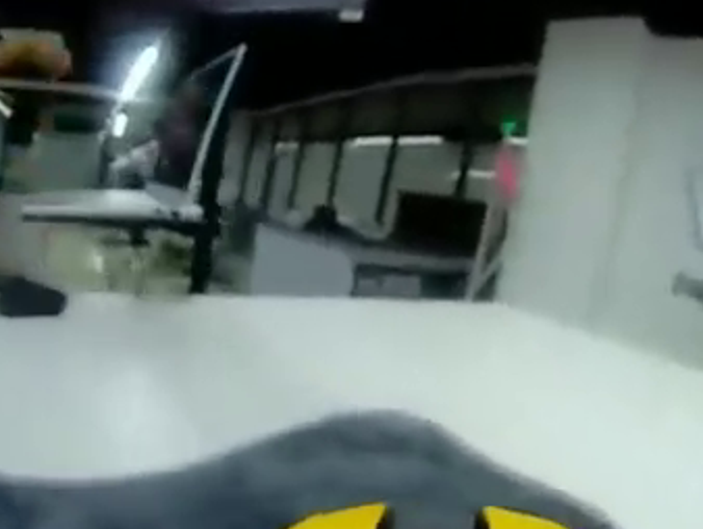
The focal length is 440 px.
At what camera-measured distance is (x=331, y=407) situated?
35.6 cm

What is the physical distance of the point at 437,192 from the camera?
4046 millimetres

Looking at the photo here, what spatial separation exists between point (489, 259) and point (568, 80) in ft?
4.260

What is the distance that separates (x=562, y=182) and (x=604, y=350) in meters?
1.971

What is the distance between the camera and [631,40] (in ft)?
6.835

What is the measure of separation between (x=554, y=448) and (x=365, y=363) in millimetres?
223

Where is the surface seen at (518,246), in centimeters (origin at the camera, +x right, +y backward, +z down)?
(104.1, -263.5, -12.3)

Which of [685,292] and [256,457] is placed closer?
[256,457]

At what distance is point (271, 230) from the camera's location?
273.5 centimetres

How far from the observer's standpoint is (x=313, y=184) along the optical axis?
17.904ft

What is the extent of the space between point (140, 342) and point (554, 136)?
267.9 centimetres

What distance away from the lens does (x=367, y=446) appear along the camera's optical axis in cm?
23.8

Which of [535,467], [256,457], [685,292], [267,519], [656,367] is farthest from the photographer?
[685,292]

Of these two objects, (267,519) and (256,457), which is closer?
(267,519)

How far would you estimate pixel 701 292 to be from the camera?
1.889 m

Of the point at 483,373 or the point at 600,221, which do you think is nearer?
the point at 483,373

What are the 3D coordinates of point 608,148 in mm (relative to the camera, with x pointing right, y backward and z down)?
(1465, -2217, -717)

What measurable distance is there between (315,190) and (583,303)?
374.4 centimetres

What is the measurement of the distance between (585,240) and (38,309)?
2564mm

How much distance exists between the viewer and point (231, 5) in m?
0.592

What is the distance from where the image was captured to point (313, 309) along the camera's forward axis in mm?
688

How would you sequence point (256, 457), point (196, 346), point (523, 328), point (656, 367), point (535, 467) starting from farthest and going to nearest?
point (523, 328)
point (656, 367)
point (196, 346)
point (535, 467)
point (256, 457)

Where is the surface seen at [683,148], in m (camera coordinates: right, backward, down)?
(1.892, -2.000, -0.743)
